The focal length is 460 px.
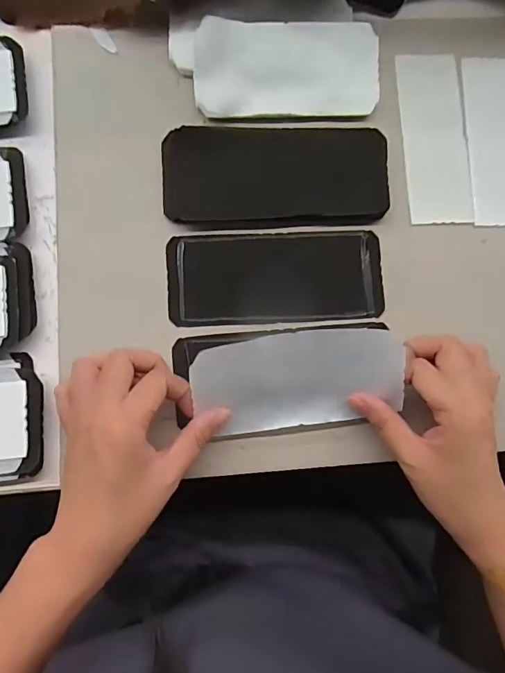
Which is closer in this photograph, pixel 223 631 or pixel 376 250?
pixel 223 631

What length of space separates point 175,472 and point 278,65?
0.315m

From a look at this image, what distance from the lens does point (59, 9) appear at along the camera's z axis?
0.370 meters

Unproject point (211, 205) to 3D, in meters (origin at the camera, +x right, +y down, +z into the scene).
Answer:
(-0.031, -0.101, 0.357)

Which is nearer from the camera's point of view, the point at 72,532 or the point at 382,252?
the point at 72,532

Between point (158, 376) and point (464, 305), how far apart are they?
0.795 feet

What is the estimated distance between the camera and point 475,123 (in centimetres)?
37.9

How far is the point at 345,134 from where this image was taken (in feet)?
1.195

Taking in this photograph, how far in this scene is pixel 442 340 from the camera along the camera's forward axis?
32.3 cm

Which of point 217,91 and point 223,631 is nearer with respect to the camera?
point 223,631

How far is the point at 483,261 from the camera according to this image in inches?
14.57

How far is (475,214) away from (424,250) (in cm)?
5.1

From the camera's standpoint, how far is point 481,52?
383mm

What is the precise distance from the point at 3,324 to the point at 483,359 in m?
0.338

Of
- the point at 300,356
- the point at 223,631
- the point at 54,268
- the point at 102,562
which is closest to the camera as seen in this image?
the point at 223,631

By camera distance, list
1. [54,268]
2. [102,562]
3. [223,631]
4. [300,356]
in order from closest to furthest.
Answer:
1. [223,631]
2. [102,562]
3. [300,356]
4. [54,268]

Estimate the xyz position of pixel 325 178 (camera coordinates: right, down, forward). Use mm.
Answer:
(58, -124, 364)

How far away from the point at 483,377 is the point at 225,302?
26.4 cm

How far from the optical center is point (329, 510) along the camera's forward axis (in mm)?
473

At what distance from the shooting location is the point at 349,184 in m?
0.364

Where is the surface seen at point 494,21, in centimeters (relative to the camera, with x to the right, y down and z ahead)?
(20.2, -26.3, 38.6)

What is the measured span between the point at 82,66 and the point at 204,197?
14.2cm

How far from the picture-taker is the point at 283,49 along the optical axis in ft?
1.183
